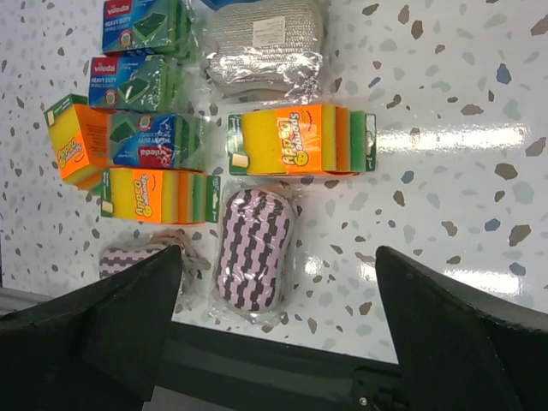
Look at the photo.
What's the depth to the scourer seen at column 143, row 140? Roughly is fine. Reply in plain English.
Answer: From the lens, the scourer seen at column 143, row 140 is about 0.44 m away.
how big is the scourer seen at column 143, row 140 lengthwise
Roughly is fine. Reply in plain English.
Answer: Taking its longest dimension, the scourer seen at column 143, row 140 measures about 0.13 m.
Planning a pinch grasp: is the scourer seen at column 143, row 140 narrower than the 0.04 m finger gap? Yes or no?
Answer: no
